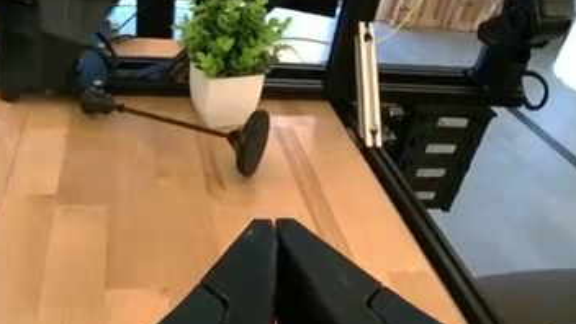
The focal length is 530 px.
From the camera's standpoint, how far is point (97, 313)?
38.0 cm

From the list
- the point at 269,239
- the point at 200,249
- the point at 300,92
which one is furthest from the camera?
the point at 300,92

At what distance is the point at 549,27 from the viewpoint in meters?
0.729

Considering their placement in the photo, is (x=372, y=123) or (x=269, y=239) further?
(x=372, y=123)

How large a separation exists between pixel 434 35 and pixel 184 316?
3.806 metres

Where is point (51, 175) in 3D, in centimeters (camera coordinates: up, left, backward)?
(-1.4, 23.1, -49.3)

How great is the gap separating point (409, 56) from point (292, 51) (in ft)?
8.568

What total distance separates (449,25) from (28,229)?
3732mm

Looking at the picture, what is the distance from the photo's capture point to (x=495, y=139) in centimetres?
267.9

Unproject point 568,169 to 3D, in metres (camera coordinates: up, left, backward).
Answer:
(-0.031, -1.252, -2.559)

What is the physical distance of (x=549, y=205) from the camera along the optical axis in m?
2.274

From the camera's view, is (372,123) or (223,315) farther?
(372,123)

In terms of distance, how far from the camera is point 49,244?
42.2 cm

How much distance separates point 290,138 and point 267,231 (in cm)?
53.8

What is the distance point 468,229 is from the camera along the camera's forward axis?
6.653 feet

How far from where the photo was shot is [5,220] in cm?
43.3

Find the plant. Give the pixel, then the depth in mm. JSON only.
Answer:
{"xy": [228, 30], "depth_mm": 546}

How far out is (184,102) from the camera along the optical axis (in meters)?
0.652
